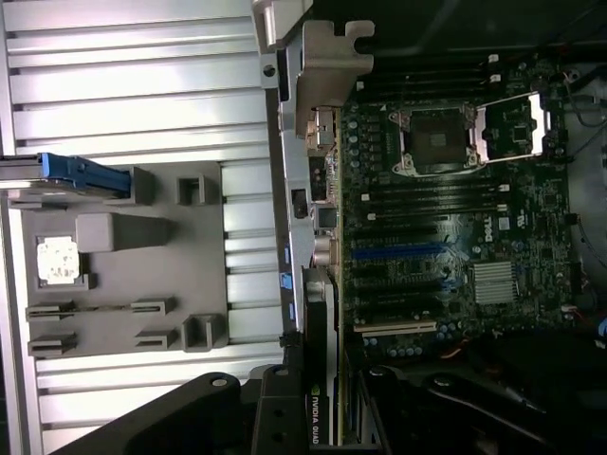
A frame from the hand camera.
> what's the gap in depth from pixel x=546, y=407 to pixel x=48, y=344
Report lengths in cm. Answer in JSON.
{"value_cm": 10.3}
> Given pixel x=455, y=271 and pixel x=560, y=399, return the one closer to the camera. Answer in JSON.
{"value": "pixel x=560, y=399"}
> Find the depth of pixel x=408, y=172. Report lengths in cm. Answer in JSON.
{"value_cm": 39.9}
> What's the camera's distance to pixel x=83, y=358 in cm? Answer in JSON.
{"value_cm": 41.7}
